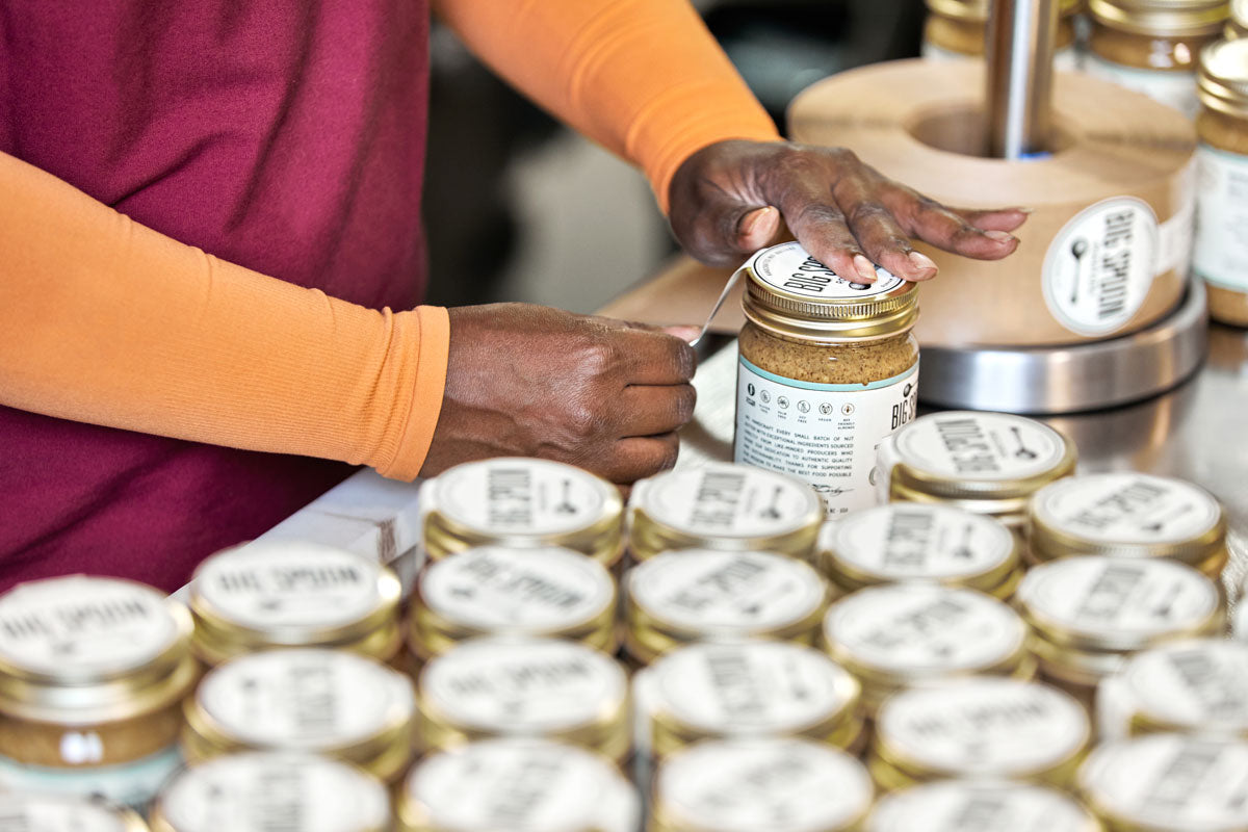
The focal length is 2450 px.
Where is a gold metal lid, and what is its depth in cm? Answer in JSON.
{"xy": [305, 708], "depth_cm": 77.1}
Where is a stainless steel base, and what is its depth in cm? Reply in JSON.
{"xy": [1071, 368], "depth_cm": 118.7}
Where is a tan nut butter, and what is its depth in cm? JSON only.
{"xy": [824, 370], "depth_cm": 100.4}
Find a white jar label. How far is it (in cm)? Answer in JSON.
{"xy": [726, 590], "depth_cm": 82.0}
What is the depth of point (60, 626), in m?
0.80
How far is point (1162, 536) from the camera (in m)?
0.85
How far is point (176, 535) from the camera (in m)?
1.16
